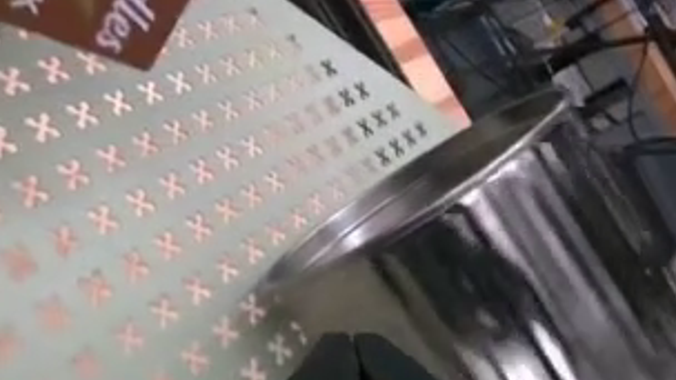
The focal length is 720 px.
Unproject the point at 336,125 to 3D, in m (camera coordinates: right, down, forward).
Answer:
(-0.001, -0.024, 0.274)

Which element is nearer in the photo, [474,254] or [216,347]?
[474,254]

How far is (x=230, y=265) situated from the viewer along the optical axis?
192 millimetres

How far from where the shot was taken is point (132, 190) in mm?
177

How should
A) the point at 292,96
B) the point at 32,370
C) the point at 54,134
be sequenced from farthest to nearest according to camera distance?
the point at 292,96 > the point at 54,134 > the point at 32,370

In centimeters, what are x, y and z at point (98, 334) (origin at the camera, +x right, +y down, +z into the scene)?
(-5.2, 3.1, 15.0)

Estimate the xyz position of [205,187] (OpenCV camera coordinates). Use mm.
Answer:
(-37, 0, 199)

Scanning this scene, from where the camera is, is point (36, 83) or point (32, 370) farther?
point (36, 83)

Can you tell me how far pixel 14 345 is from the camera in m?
0.134

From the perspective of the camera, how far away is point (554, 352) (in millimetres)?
147

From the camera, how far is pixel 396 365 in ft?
0.303

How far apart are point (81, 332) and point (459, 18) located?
248.3 centimetres

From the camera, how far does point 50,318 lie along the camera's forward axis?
0.467 feet

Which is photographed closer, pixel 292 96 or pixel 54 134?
pixel 54 134

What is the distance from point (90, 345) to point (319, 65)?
167mm

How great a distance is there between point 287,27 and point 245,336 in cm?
14.0

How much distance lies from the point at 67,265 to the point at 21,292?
0.55 inches

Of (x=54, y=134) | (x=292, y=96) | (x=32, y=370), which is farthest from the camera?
(x=292, y=96)

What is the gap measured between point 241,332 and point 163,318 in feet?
0.081

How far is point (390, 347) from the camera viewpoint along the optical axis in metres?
0.100

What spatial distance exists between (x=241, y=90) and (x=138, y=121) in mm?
52

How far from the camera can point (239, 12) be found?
0.847 feet

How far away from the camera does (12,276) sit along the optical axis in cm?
14.0
